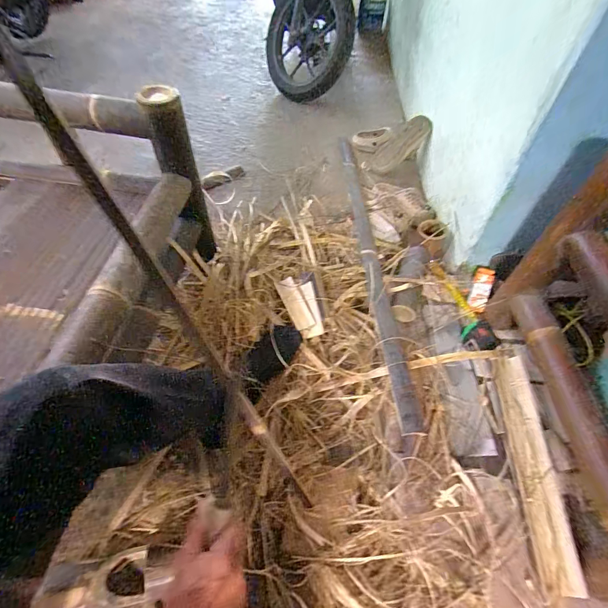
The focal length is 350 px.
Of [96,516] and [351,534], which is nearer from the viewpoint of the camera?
[351,534]

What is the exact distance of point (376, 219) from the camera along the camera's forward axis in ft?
3.716

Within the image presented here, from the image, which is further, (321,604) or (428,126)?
(428,126)

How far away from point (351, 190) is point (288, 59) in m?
0.929

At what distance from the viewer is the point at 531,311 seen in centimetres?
81.7

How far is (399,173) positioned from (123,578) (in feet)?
4.678

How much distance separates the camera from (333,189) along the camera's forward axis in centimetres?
133.8

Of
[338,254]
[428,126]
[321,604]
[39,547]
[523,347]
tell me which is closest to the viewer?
[39,547]

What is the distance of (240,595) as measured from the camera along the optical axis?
399 mm

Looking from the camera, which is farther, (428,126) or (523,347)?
(428,126)

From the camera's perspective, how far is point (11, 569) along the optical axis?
44.0 centimetres

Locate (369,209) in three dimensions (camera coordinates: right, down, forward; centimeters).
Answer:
(21.7, -31.3, 117.1)

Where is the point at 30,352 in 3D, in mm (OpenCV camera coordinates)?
(-410, 72, 531)

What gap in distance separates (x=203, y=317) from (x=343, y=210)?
2.066ft

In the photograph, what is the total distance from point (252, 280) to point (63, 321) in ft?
1.336

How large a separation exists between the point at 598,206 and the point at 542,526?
0.579 metres

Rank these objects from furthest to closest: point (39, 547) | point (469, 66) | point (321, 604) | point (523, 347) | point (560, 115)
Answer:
1. point (469, 66)
2. point (523, 347)
3. point (560, 115)
4. point (321, 604)
5. point (39, 547)

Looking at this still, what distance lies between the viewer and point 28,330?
1.786ft

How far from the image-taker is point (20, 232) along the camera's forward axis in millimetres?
670

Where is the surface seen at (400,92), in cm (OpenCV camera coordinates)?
(47.0, -103.1, 172.5)

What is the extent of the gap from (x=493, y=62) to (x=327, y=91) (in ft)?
2.326

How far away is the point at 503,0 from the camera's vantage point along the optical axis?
1.194 metres

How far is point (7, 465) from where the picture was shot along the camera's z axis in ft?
1.440
